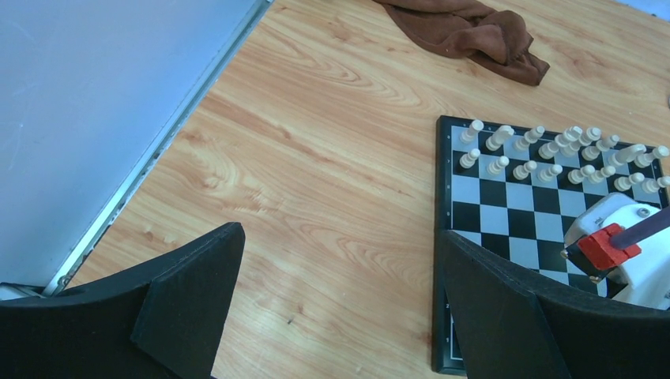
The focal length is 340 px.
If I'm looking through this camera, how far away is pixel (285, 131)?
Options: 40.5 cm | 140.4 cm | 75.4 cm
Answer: 40.5 cm
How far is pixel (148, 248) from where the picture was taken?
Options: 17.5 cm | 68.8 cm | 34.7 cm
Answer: 34.7 cm
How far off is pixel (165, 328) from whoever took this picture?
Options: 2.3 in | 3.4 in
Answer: 3.4 in
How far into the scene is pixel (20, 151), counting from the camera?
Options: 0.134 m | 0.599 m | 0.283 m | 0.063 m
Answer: 0.283 m
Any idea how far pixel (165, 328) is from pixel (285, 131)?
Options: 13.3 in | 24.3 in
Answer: 13.3 in
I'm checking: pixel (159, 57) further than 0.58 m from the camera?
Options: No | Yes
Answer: No
